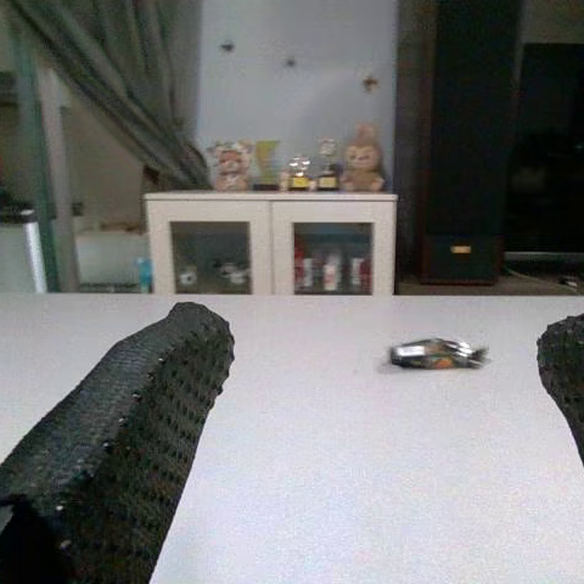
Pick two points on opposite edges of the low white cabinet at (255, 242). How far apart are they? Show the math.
True span: about 66.8 cm
Opposite edges: (149, 242), (395, 244)
Span in the image = sqrt((395 - 149)^2 + (244 - 242)^2) = 246 px
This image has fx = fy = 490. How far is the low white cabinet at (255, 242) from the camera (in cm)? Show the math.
Distance from the camera = focal length * true span / span in the image = 490 * 66.8 / 246 = 133.1 cm
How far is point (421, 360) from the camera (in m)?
0.598
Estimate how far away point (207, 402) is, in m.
0.094
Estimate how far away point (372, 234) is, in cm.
134.5
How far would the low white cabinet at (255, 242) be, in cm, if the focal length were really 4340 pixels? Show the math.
Distance from the camera = focal length * true span / span in the image = 4340 * 66.8 / 246 = 1178.5 cm
